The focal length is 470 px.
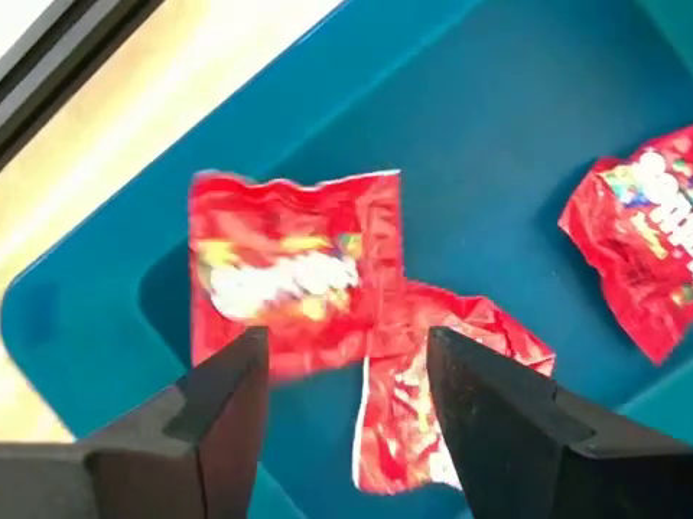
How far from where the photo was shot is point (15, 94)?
0.571ft

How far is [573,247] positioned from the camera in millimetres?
193

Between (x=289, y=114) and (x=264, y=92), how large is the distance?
2.9 cm

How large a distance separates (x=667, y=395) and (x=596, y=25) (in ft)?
0.49

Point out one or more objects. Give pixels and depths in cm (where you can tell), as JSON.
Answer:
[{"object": "red candy", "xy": [292, 270]}, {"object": "blue tray", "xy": [534, 87], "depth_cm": 18.8}]

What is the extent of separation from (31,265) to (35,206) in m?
0.08

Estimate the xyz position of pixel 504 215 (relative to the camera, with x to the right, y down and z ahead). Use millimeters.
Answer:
(62, -18, 192)

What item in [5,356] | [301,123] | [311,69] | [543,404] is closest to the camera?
[543,404]

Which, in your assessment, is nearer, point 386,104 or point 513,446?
point 513,446

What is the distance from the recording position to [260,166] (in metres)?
0.19

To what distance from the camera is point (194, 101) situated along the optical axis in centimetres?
18.7

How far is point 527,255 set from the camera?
0.19m

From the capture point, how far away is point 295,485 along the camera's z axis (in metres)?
0.20

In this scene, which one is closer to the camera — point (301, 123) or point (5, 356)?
point (301, 123)

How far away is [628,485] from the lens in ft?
0.17

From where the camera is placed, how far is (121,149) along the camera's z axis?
7.43 inches

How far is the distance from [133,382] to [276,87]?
0.12 m

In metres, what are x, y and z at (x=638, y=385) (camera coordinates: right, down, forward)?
(0.118, 0.051, 0.198)
